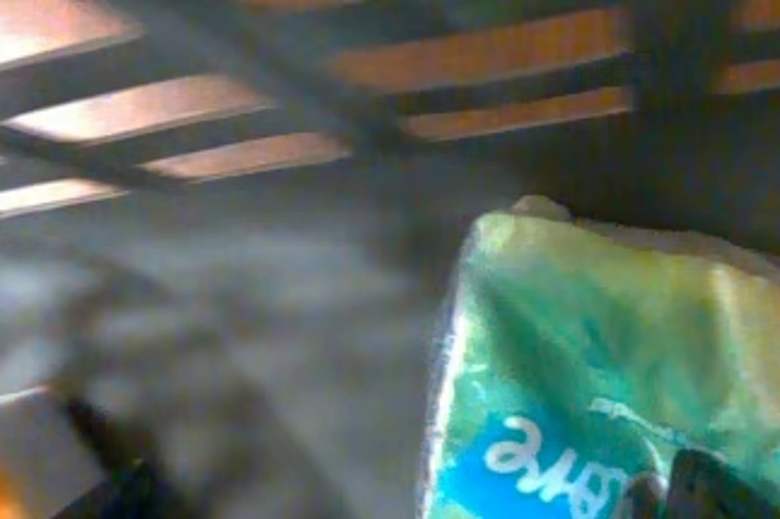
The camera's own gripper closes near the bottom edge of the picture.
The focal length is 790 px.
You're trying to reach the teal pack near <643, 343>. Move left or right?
right

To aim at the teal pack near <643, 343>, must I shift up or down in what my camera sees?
up

